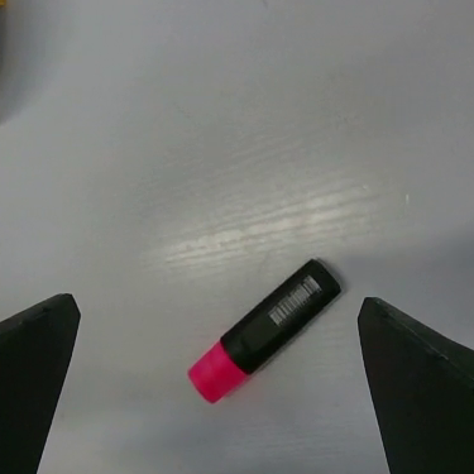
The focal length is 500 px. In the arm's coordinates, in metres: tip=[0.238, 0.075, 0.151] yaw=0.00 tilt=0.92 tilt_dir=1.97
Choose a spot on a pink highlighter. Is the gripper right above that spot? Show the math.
Pink highlighter: at (255, 339)
Going straight down, the gripper lands at: (339, 268)
Gap right in the image ≈ -0.043 m
Gap up in the image ≈ -0.041 m
Image right, in the arm's axes = (cos(yaw), sin(yaw)) = (cos(0.00), sin(0.00)) = (1.000, 0.000)
Image up, in the arm's axes = (-sin(yaw), cos(yaw)) = (0.000, 1.000)
Move = gap right × image right + gap up × image up = -0.043 × (1.000, 0.000) + (-0.041) × (0.000, 1.000) = (-0.043, -0.041) m
Target = tip + move = (0.238, 0.075) + (-0.043, -0.041) = (0.195, 0.034) m
Distance to move = √((-0.043)² + (-0.041)²) = 0.059 m
Lined up (within 0.02 m)? 0.059 ≥ 0.02, so no
